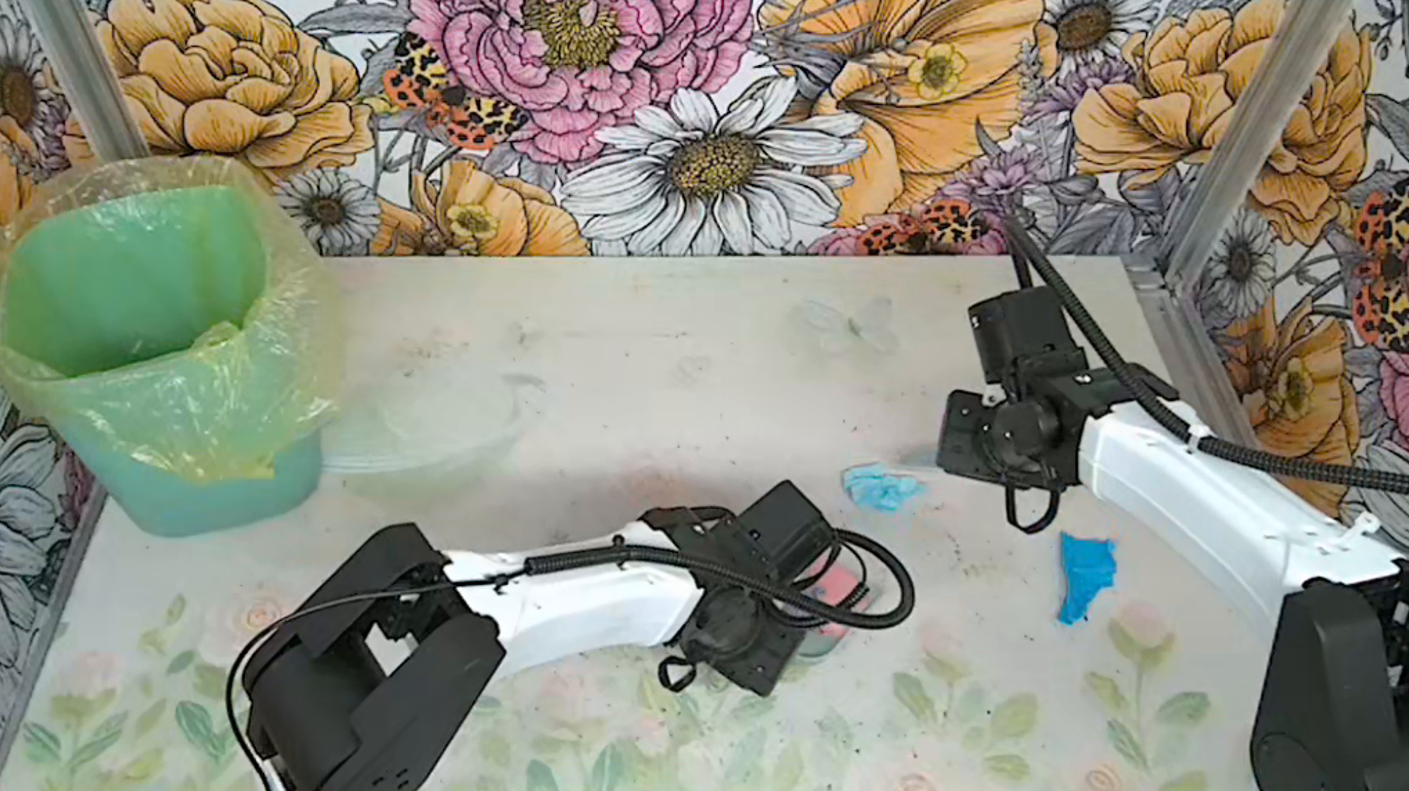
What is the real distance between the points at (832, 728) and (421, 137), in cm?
72.0
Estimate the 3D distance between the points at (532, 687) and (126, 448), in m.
0.383
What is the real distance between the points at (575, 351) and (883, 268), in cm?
39.4
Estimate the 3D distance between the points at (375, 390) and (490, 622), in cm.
64.5
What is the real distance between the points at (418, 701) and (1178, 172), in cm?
107.2
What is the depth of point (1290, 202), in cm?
108.0
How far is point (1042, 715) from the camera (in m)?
0.901
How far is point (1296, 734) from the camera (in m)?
0.491
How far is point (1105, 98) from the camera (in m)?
1.110
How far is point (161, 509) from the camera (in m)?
0.962
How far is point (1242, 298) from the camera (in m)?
1.166
